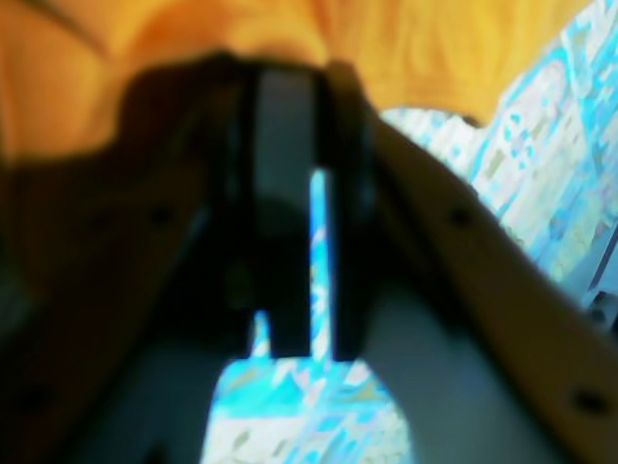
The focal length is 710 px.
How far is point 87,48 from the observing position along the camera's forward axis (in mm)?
94

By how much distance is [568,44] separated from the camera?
300 mm

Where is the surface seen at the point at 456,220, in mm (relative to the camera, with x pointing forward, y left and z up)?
(85, -18, 2)

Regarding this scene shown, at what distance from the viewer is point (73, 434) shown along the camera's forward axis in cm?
5.9

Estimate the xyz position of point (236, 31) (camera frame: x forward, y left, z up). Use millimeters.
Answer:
(110, 12, 32)

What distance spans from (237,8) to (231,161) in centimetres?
2.9

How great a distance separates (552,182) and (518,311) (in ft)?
1.135

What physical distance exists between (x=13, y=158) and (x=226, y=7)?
39 millimetres

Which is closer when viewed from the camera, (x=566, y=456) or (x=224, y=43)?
(x=566, y=456)

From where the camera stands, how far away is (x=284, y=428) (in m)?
0.253

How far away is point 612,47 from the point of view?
1.164 feet

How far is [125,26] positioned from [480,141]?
19.4 centimetres

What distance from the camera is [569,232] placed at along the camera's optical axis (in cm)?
51.4

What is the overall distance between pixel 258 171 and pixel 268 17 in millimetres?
34

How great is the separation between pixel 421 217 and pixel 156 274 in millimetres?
31

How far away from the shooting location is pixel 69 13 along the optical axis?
89 millimetres

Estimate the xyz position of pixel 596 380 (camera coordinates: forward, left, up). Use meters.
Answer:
(0.064, -0.025, -0.013)

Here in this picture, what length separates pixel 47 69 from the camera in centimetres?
9.2

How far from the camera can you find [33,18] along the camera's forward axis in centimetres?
8.6
